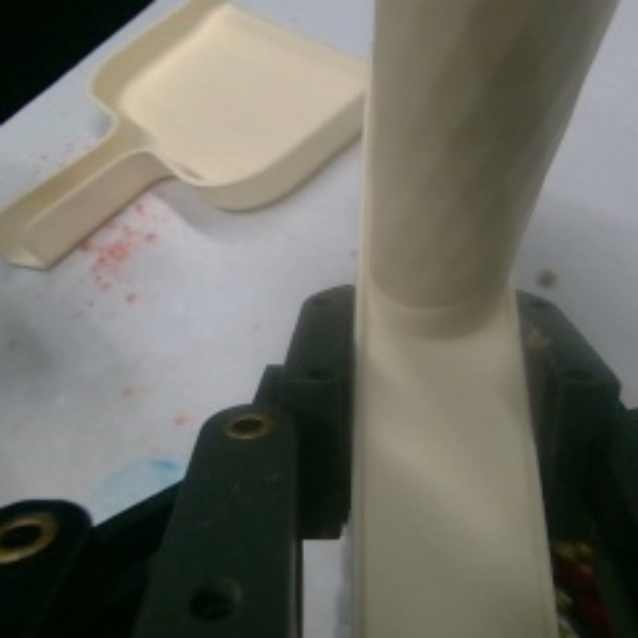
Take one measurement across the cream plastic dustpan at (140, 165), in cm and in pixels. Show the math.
Real span ≈ 18.3 cm
Opposite edges: (9, 259), (315, 42)
Span in pixels = √((315 − 9)² + (259 − 42)²) = 375 px
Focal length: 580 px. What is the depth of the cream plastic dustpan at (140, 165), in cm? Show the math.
Depth = focal length × real span / span in pixels = 580 × 18.3 / 375 = 28.3 cm
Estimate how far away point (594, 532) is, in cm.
7.8
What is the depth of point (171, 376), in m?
0.21
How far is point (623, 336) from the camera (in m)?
0.17
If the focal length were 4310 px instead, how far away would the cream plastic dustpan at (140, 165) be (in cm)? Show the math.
Depth = focal length × real span / span in pixels = 4310 × 18.3 / 375 = 210.3 cm
